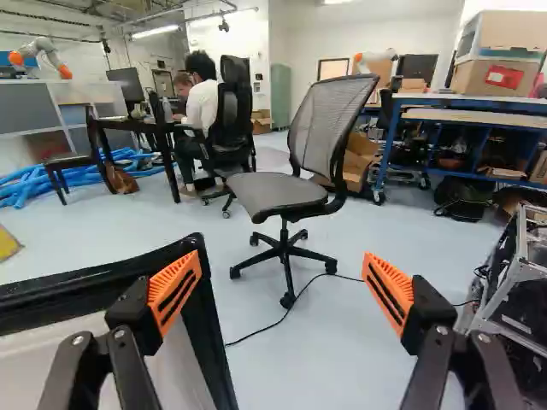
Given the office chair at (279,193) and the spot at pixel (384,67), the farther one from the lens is the spot at pixel (384,67).
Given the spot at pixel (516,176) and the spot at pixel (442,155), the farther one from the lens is the spot at pixel (442,155).
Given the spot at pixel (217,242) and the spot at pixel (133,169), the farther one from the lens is the spot at pixel (133,169).
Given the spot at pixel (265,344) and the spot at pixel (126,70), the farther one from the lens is the spot at pixel (126,70).
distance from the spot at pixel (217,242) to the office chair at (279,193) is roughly 0.8 metres
